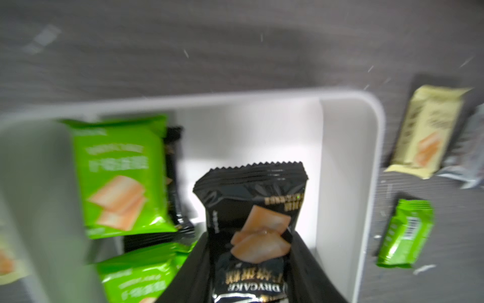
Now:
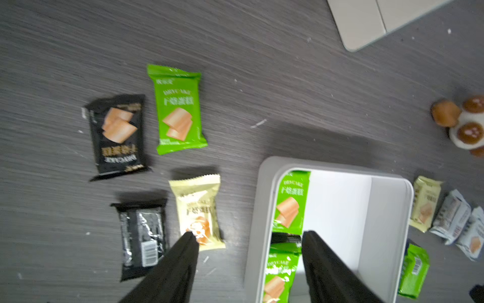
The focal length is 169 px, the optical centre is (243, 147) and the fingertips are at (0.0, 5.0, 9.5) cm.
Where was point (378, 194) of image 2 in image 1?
[334, 131]
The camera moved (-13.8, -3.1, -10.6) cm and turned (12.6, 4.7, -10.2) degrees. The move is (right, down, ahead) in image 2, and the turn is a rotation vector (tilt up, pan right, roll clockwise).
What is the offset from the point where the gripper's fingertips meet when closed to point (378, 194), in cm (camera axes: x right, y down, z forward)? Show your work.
Match in image 1: (334, 131)
Lens distortion: small
Without the rotation = (334, 131) rotated by (-12.6, -4.7, 10.2) degrees = (316, 183)
Parallax in x = 316 - 378 = -62 px
Pixels from centre = 316 - 243 = 73 px
Depth = (focal length * move right - pixels from centre * move ahead) / parallax = (169 * (-13.8) - 73 * (-10.6)) / (-62) = (-2332.2 - (-773.8)) / (-62) = -1558.4 / (-62) = 25.1 cm
Right of the camera: about 20.0 cm
Down from the camera: about 6.5 cm
Offset = (right, down, depth) - fingertips = (20.0, 6.5, 25.1) - (0.0, 5.0, 9.5) = (20.0, 1.5, 15.6) cm
Between the fingers? no
